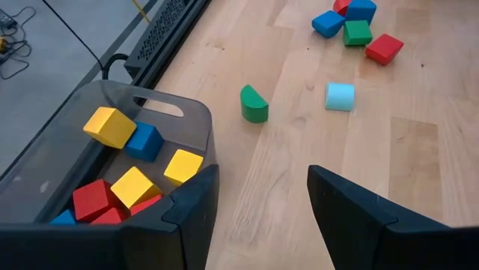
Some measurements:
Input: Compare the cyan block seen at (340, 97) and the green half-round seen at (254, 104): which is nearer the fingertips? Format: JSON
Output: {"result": "green half-round"}
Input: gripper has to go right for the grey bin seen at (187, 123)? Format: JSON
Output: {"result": false}
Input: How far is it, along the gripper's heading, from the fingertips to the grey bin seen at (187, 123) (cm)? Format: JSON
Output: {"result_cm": 13.5}
